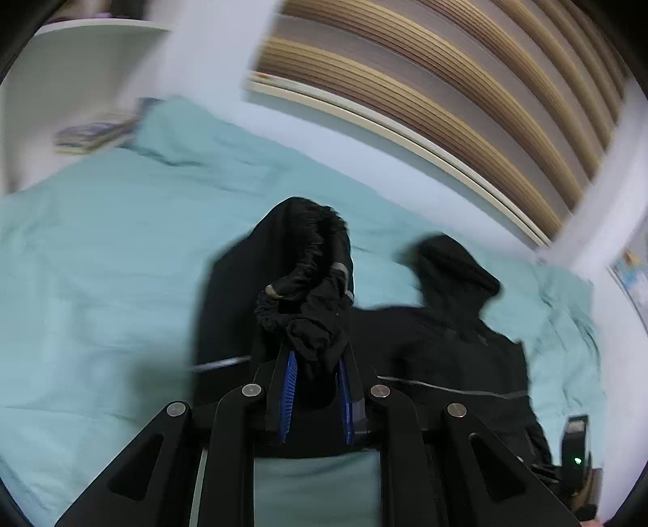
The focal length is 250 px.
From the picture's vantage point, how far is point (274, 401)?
0.067 meters

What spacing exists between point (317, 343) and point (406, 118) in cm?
71.6

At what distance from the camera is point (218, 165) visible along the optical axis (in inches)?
20.35

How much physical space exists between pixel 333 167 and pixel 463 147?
42.4cm

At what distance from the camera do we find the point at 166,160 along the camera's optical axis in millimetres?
459

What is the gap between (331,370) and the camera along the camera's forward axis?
0.094 meters

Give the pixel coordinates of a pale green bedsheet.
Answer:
(101, 243)

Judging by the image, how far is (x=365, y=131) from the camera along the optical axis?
25.19 inches

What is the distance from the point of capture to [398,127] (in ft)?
1.946

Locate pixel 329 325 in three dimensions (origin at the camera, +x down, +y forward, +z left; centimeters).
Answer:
(2.1, 10.2, -0.3)

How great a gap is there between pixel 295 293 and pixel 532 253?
1322 millimetres

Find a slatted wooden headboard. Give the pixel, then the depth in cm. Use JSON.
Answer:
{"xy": [425, 101], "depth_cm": 54.0}

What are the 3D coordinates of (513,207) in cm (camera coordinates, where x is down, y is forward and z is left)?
(-25.6, 73.7, -74.2)

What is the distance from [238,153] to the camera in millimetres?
558

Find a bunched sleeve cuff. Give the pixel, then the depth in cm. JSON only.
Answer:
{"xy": [308, 308], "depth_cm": 10.6}

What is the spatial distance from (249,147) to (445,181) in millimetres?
622

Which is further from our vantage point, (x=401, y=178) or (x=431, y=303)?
(x=401, y=178)

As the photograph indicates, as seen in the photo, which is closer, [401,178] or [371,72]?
[371,72]

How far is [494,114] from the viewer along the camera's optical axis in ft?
1.693
